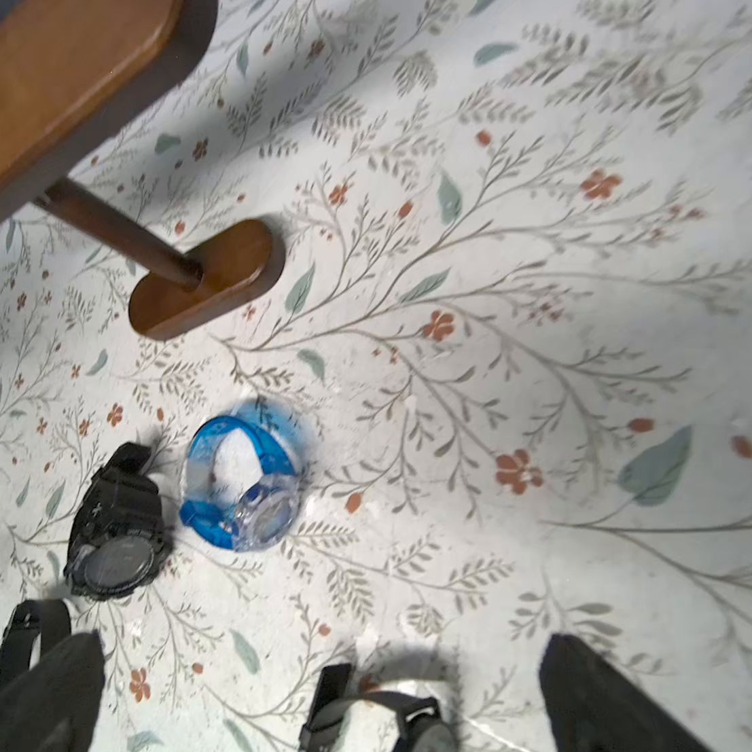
Operator: After spinning the image half a turn, is the blue translucent watch on the left-hand side?
Options: yes | no
Robot: no
Operator: If an object at the centre and the blue translucent watch were listed from right to left, would the blue translucent watch be listed before or after the centre object?
Options: after | before
Robot: after
